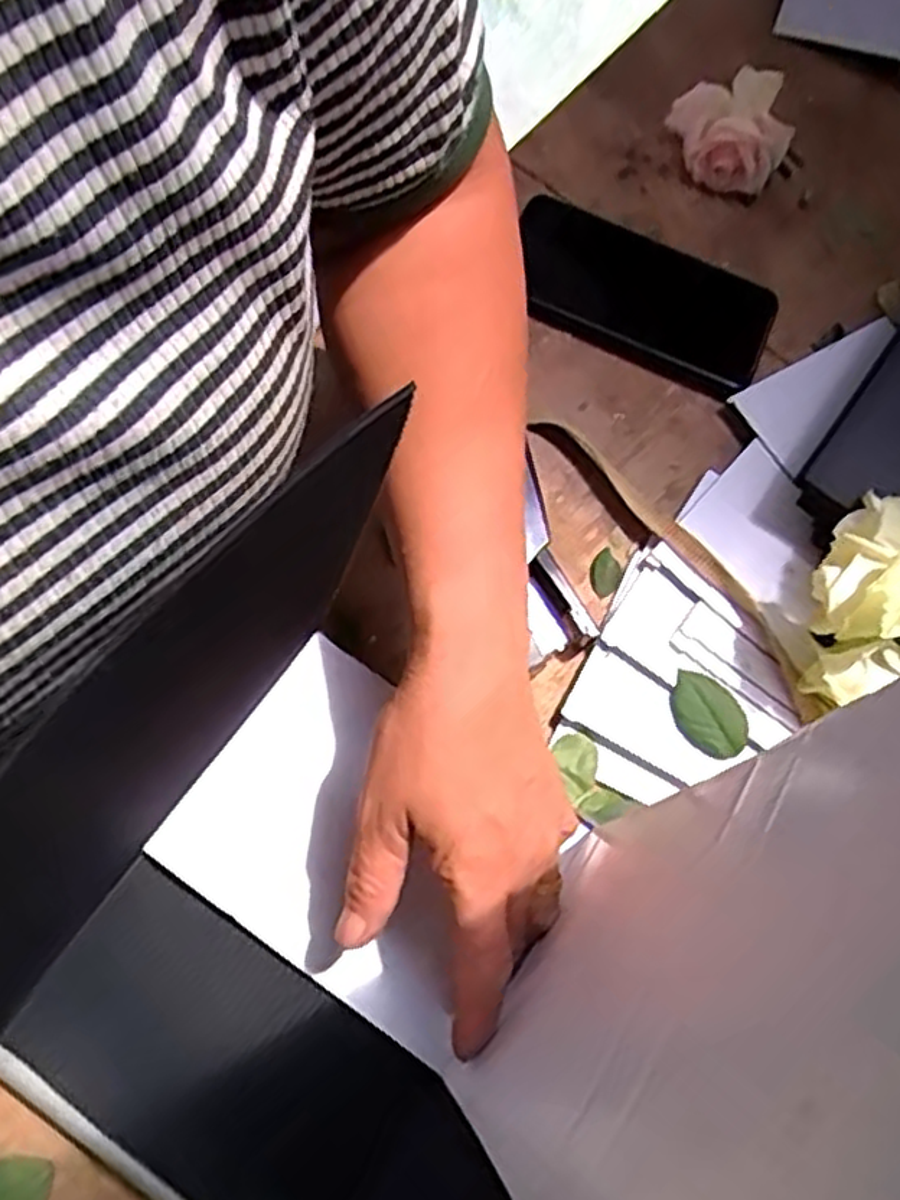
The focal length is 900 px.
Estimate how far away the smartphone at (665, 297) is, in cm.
51.8
